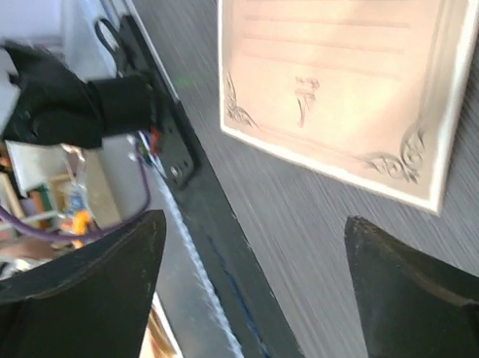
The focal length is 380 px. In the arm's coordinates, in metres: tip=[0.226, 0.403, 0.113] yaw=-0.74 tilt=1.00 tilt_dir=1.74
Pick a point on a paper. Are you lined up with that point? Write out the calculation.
Paper: pixel (347, 40)
Going straight down, the gripper lands at: (392, 174)
Error right in the picture: about -0.034 m
Error up in the picture: about 0.069 m
Picture right, in the arm's axes = (cos(yaw), sin(yaw)) = (cos(-0.74), sin(-0.74)) = (0.738, -0.674)
Picture up, in the arm's axes = (-sin(yaw), cos(yaw)) = (0.674, 0.738)
Move = error right * picture right + error up * picture up = -0.034 * (0.738, -0.674) + 0.069 * (0.674, 0.738) = (0.021, 0.074) m
Goal = tip + move = (0.226, 0.403) + (0.021, 0.074) = (0.247, 0.477) m
Length of the move = sqrt(0.021^2 + 0.074^2) = 0.077 m
Lined up (within 0.02 m)? 0.077 >= 0.02, so no
